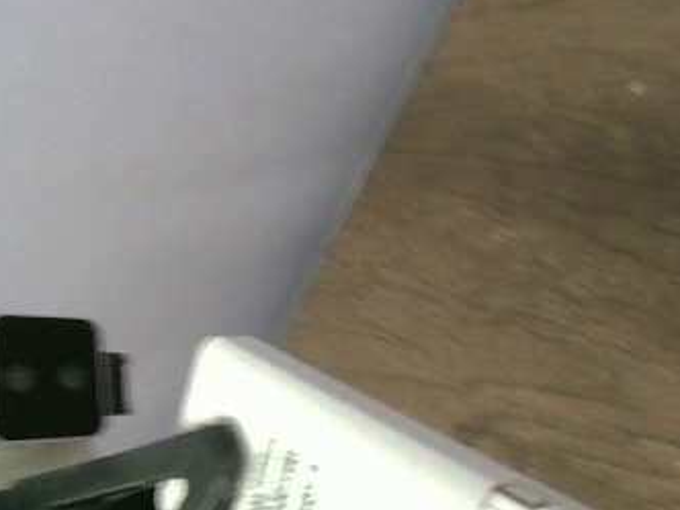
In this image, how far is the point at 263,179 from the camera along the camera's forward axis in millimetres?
699

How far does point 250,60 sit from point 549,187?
0.892 feet

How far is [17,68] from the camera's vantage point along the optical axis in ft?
1.82

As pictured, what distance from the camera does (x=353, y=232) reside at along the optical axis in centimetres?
66.2

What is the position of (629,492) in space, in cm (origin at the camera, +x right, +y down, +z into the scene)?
(15.6, 12.8, 42.1)

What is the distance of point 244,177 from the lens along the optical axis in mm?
687

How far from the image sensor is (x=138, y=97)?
0.61m

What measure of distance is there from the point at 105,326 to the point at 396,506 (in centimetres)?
51.9

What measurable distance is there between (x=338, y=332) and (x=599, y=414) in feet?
0.75

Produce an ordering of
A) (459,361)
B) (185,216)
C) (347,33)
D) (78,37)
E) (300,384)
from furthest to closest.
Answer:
(347,33) > (185,216) > (78,37) > (459,361) > (300,384)

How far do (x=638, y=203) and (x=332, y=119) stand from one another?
31.6 cm

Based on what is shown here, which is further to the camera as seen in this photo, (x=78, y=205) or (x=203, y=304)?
(x=203, y=304)

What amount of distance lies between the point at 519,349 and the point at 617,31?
240mm

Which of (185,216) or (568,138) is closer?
(568,138)

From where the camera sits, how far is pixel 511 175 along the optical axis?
1.886 ft

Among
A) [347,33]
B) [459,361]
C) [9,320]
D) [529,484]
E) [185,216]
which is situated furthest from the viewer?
[347,33]

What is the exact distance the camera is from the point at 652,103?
1.706ft

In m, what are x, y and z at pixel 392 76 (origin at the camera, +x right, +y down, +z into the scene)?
(0.050, -0.168, 0.760)

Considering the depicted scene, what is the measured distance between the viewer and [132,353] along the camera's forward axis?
65.9 centimetres

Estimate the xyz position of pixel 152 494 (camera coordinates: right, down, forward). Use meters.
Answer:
(-0.057, 0.073, 0.241)

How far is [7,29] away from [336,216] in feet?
1.08

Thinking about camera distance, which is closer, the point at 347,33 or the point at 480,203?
the point at 480,203

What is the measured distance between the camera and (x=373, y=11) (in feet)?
2.39
